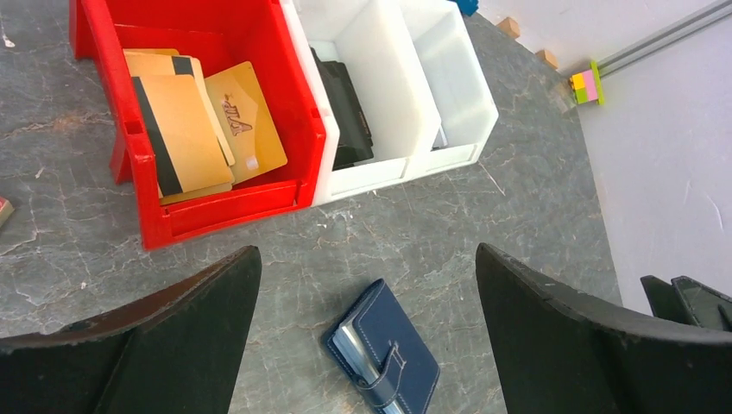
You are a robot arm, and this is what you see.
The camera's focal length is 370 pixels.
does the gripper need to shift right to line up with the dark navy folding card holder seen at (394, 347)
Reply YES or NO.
YES
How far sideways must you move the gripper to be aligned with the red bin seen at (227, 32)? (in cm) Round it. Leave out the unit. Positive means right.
-12
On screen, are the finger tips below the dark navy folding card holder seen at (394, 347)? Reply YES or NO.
NO
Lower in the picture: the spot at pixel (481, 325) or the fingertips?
the spot at pixel (481, 325)
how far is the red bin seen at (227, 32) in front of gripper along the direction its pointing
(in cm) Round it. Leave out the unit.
23
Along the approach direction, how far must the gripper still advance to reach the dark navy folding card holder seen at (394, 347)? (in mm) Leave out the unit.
24
